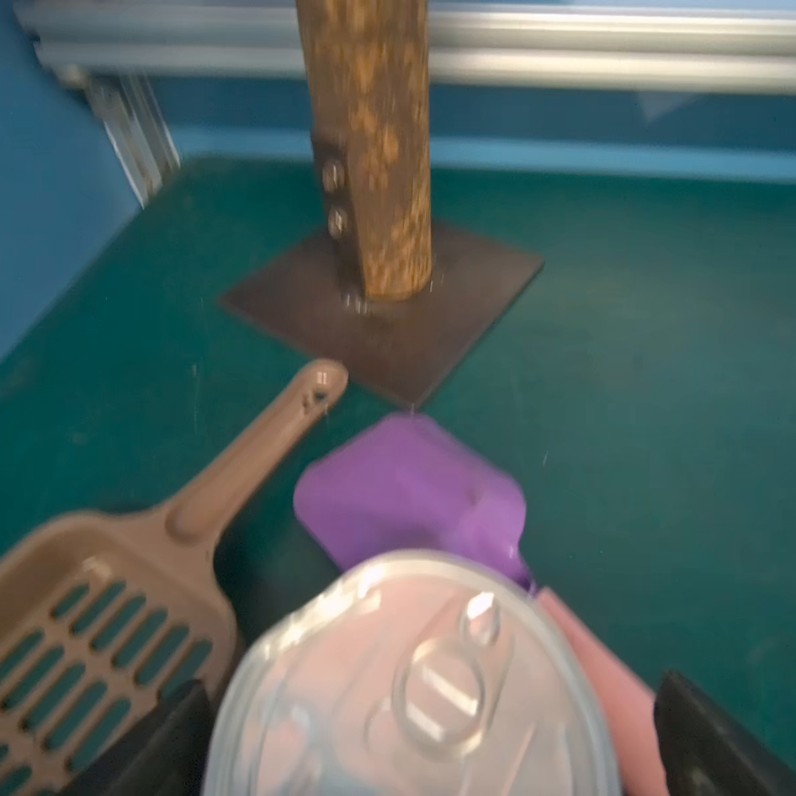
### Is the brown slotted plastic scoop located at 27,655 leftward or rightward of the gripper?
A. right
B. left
B. left

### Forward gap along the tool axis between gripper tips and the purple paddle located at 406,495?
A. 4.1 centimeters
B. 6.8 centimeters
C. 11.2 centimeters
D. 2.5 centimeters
B. 6.8 centimeters

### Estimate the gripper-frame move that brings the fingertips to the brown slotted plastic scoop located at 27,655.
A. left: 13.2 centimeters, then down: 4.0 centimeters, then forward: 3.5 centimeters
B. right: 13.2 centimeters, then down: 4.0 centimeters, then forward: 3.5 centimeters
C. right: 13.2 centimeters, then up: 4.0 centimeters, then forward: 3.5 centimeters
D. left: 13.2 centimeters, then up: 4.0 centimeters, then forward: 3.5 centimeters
A. left: 13.2 centimeters, then down: 4.0 centimeters, then forward: 3.5 centimeters

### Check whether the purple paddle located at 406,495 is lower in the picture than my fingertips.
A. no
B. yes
A. no

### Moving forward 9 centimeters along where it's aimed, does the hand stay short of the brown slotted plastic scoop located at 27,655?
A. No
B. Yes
A. No

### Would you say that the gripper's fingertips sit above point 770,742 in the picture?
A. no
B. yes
B. yes

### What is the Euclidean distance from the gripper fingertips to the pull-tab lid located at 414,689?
0.8 centimeters

